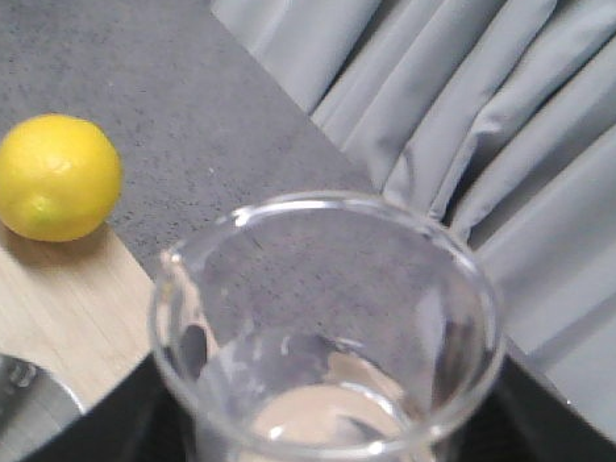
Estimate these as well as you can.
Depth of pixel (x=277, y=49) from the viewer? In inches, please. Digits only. 28.0
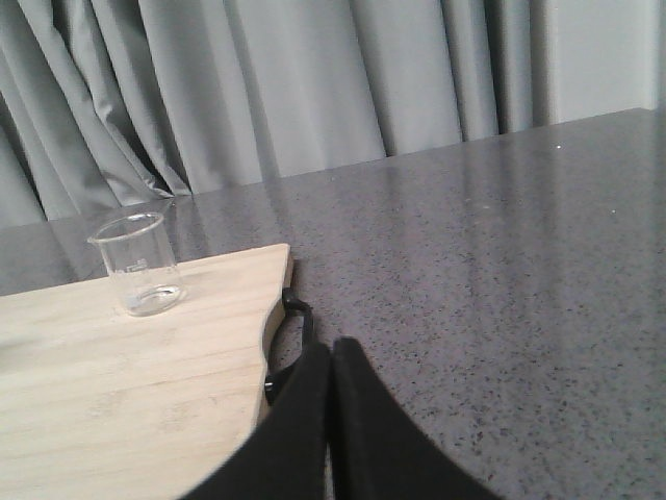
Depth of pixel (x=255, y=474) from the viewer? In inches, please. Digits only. 2.6
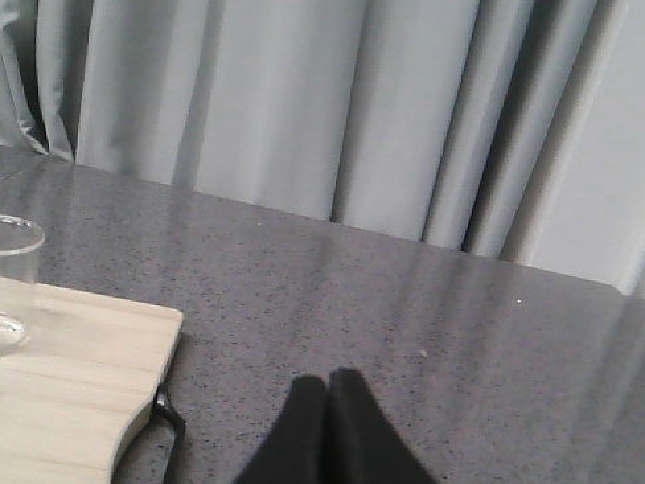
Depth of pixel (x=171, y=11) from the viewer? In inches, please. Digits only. 27.6
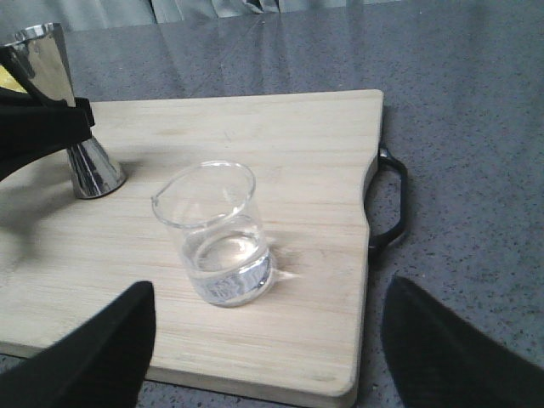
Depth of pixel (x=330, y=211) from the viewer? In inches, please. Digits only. 10.0
